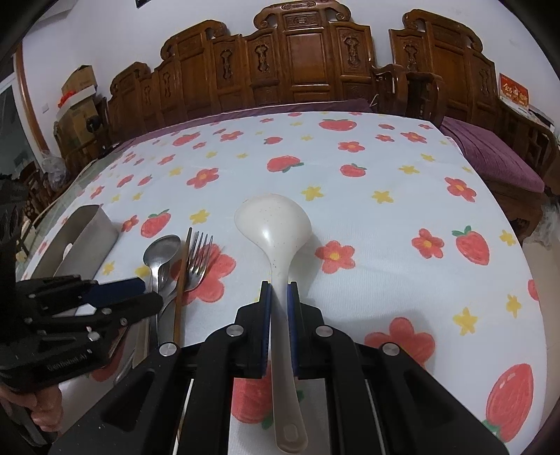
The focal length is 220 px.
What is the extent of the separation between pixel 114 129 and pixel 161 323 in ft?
6.909

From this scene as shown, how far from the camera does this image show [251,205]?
0.510 feet

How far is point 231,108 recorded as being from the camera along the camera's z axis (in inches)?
42.56

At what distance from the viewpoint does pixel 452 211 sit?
0.624 ft

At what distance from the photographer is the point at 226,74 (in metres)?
0.968

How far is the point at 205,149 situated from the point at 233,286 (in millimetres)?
334

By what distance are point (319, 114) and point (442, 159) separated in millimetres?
304

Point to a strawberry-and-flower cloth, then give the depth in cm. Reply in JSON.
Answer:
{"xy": [385, 245], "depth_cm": 17.9}

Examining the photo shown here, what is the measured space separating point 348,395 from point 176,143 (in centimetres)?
60.6

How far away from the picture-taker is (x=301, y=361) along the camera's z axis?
68 millimetres

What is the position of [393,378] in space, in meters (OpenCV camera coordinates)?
(0.036, 0.045, 0.050)

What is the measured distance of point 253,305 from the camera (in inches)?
3.88

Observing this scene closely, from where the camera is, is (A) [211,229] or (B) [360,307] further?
(A) [211,229]

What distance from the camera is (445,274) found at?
5.70 inches

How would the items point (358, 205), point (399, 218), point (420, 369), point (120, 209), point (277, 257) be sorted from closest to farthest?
point (420, 369), point (277, 257), point (399, 218), point (358, 205), point (120, 209)

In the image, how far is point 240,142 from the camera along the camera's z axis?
15.32 inches

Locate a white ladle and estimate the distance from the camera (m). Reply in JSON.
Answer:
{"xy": [273, 220], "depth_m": 0.141}

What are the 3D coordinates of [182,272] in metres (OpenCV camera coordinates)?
(-0.091, 0.034, 0.187)

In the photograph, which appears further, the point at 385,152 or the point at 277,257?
the point at 385,152
